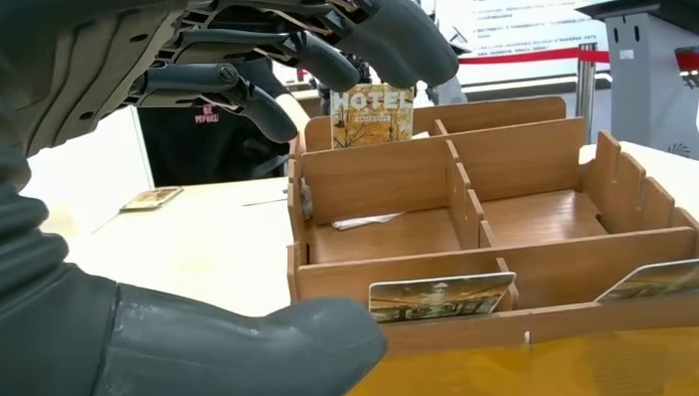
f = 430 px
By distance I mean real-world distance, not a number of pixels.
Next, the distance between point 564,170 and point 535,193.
0.025m
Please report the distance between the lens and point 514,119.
0.319m
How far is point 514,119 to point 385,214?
0.120m
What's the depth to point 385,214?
0.306m
